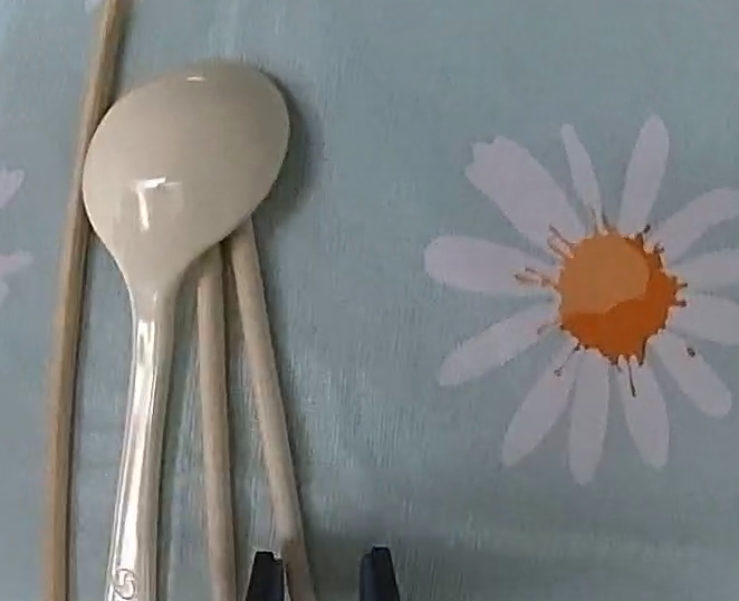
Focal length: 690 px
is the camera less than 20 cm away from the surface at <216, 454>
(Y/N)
Y
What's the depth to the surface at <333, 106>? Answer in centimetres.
13.2 cm from the camera.
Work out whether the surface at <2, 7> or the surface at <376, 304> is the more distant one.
Farther: the surface at <2, 7>
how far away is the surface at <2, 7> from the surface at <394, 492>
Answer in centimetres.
I get 15.1 cm.
